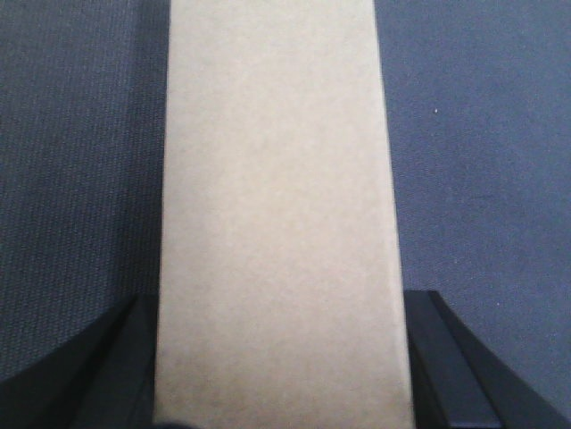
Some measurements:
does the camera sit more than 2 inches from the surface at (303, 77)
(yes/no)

Yes.

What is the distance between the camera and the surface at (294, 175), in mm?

89 millimetres from the camera.

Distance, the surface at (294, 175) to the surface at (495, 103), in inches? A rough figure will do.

I get 10 inches.

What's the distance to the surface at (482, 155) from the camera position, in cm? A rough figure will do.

27 centimetres from the camera.

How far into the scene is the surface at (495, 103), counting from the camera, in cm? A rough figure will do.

Maybe 29 centimetres.

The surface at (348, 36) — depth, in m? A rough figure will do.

Around 0.10 metres.

